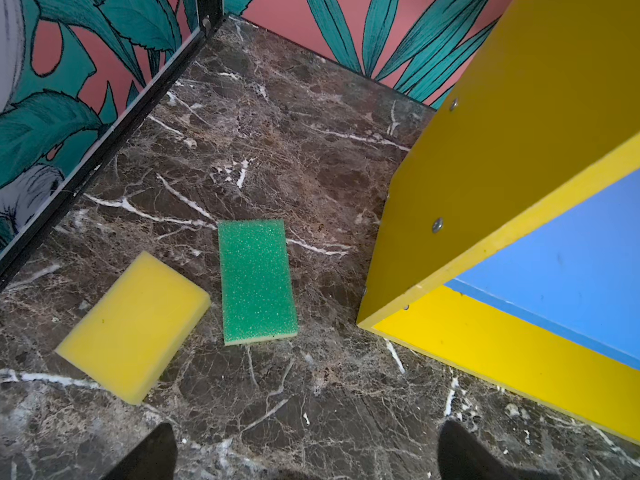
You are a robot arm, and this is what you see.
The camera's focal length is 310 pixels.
When swapping the green sponge at <259, 316> and the yellow sponge at <122, 344>, which object travels toward the right of the frame: the green sponge at <259, 316> or the yellow sponge at <122, 344>?

The yellow sponge

To close the gap between the green sponge at <259, 316> and the yellow sponge at <122, 344> by moving only the green sponge at <259, 316>, which way should the arm slide it in the image, left or right?

Left

